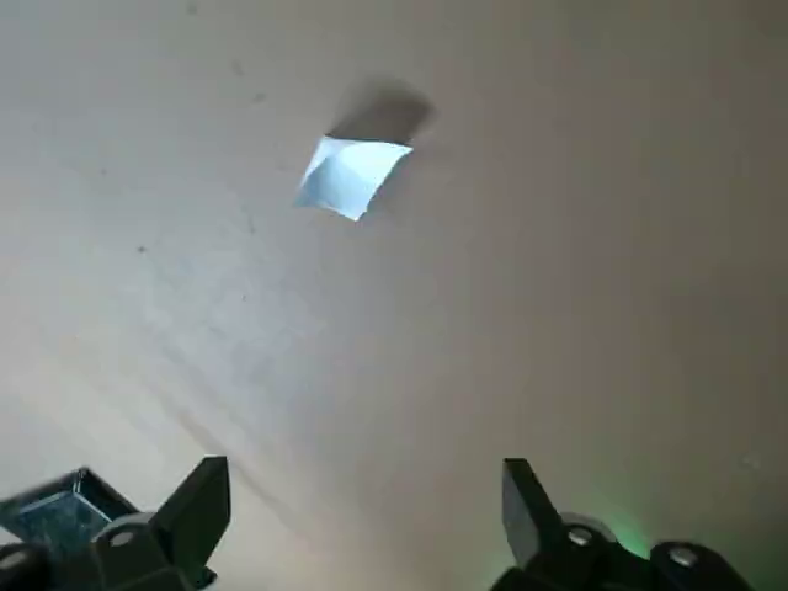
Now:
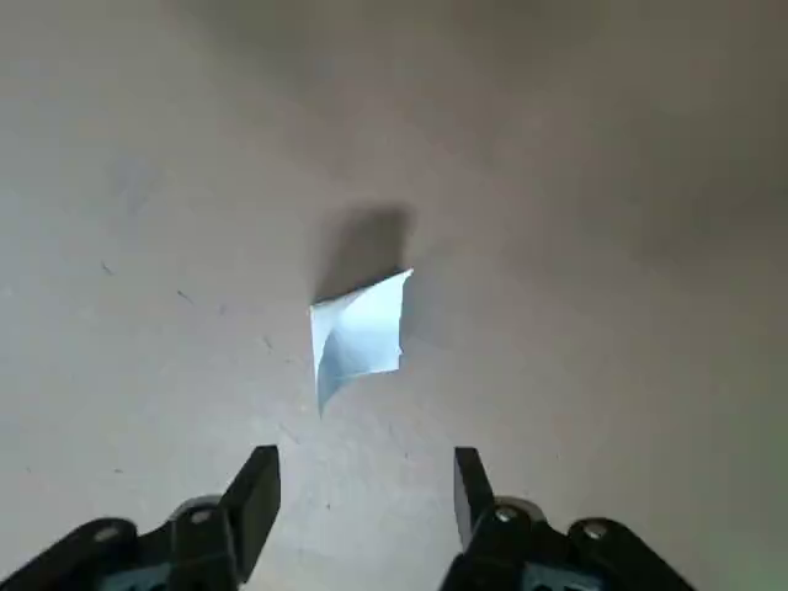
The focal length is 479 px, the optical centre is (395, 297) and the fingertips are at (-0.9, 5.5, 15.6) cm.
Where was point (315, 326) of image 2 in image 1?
[320, 147]
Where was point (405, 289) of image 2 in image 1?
[398, 163]
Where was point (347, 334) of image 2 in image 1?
[340, 167]
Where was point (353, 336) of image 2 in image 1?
[343, 172]
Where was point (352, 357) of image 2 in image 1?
[331, 191]
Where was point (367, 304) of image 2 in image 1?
[366, 153]
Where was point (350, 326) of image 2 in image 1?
[345, 162]
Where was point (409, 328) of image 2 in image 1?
[382, 196]
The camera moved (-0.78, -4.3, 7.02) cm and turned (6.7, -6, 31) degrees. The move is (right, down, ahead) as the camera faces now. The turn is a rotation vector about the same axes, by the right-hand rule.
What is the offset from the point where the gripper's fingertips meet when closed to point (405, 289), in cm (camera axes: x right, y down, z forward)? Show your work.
Same point in image 1: (398, 163)
Lens distortion: small
With the camera's turn undone = (398, 163) rotated by (-6.7, 6, -31) degrees = (392, 223)
Shift in y = 223 - 289 = -66 px
Pixels from centre = 223 - 297 = -74 px
Depth = (focal length * move down - pixels from centre * move ahead) / shift = (479 * (-4.3) - (-74) * 7.02) / (-66) = (-2059.7 - (-519.48)) / (-66) = -1540.22 / (-66) = 23.3 cm
Right of the camera = (x - centre x) * depth / focal length = (405 - 395) * 23.3 / 479 = 0.5 cm
Down from the camera = (y - centre y) * depth / focal length = (289 - 297) * 23.3 / 479 = -0.4 cm
From the fingertips = (right, down, depth) - fingertips = (0.5, -0.4, 23.3) - (-0.9, 5.5, 15.6) = (1.4, -5.9, 7.7) cm
If I closed now, would that point be between the fingertips? no
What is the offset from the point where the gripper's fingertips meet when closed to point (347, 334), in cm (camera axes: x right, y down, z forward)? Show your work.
Same point in image 1: (340, 167)
Lens distortion: small
With the camera's turn undone = (340, 167) rotated by (-6.7, 6, -31) degrees = (346, 256)
Shift in y = 256 - 334 = -78 px
Pixels from centre = 256 - 297 = -41 px
Depth = (focal length * move down - pixels from centre * move ahead) / shift = (479 * (-4.3) - (-41) * 7.02) / (-78) = (-2059.7 - (-287.82)) / (-78) = -1771.88 / (-78) = 22.7 cm
Right of the camera = (x - centre x) * depth / focal length = (347 - 395) * 22.7 / 479 = -2.3 cm
Down from the camera = (y - centre y) * depth / focal length = (334 - 297) * 22.7 / 479 = 1.8 cm
From the fingertips = (right, down, depth) - fingertips = (-2.3, 1.8, 22.7) - (-0.9, 5.5, 15.6) = (-1.4, -3.7, 7.1) cm
If I closed now, would that point be between the fingertips? no
